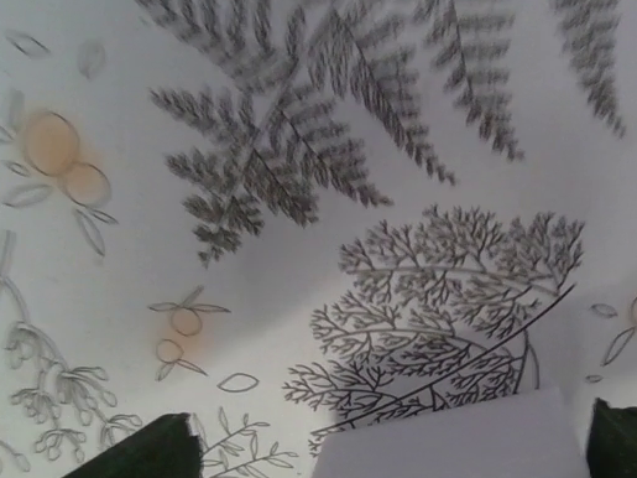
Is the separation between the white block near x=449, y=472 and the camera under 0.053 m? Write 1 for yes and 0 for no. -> 0
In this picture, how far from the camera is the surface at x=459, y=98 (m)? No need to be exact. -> Maybe 0.09 m.
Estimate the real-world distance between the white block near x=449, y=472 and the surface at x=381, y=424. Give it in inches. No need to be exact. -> Just about 1 in.
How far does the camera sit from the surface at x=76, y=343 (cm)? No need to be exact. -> The depth is 13 cm.
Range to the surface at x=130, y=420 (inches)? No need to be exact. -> It's 5 in away.
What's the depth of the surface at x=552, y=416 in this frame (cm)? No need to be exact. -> It's roughly 9 cm from the lens.
